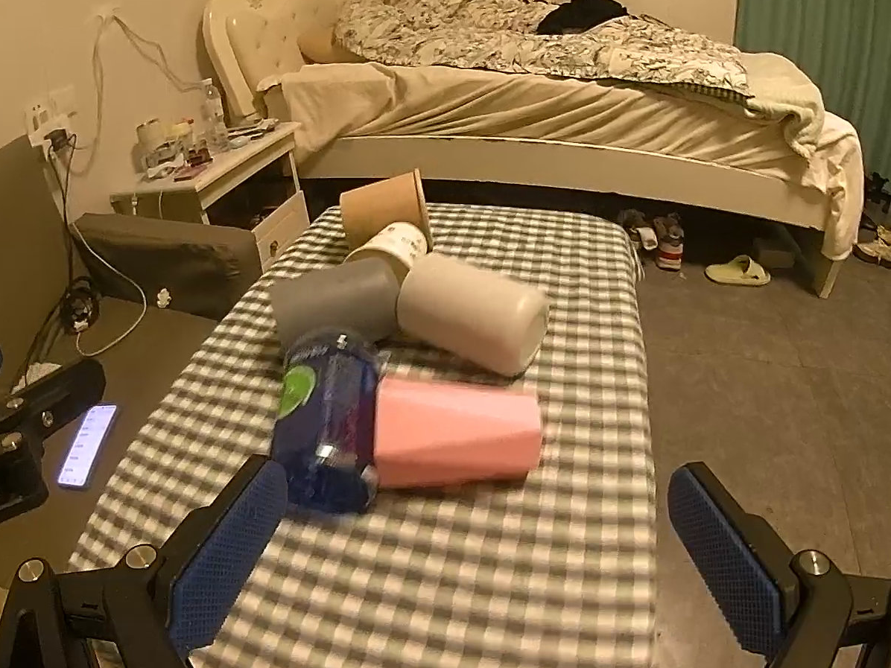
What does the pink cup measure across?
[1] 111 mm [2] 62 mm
2
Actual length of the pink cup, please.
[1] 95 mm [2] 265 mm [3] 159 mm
1
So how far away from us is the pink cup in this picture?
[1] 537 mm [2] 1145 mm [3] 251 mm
3
